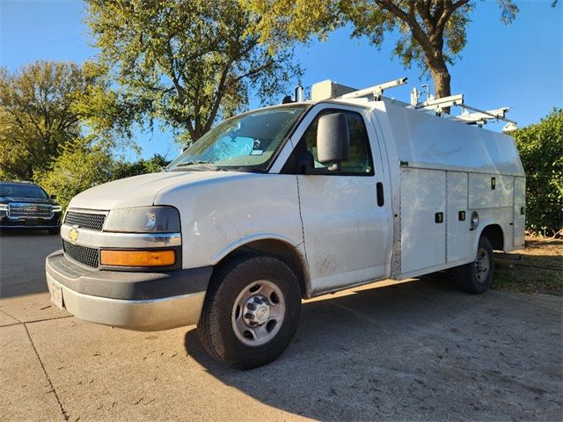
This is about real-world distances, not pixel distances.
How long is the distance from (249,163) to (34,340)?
2.63 meters

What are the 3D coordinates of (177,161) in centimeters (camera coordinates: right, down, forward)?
(-106, -50, 418)

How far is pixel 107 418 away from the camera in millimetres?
2559

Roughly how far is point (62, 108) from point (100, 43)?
16.8 m

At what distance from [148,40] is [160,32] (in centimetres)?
64

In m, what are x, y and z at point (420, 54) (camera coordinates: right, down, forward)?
(5.28, -5.98, 15.70)

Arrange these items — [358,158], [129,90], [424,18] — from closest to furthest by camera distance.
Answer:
[358,158] < [424,18] < [129,90]

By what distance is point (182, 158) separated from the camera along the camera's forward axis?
13.7 feet

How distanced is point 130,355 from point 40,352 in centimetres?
83

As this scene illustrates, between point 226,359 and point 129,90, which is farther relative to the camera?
point 129,90

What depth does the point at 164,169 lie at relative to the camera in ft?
13.8

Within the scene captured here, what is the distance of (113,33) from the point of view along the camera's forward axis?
17.5 m

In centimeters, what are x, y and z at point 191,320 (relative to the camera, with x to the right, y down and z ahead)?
(-62, 75, 283)

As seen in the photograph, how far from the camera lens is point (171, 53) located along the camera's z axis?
17.8m

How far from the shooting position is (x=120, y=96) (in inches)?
741

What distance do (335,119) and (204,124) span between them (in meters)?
17.9

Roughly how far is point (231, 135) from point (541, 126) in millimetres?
9805

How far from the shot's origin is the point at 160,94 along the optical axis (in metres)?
18.6

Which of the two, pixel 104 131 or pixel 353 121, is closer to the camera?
pixel 353 121

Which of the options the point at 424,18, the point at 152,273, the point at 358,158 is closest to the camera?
the point at 152,273

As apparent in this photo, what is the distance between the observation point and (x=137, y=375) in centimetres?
313

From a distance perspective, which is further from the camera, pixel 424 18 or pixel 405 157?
pixel 424 18

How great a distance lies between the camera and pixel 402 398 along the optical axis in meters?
2.84
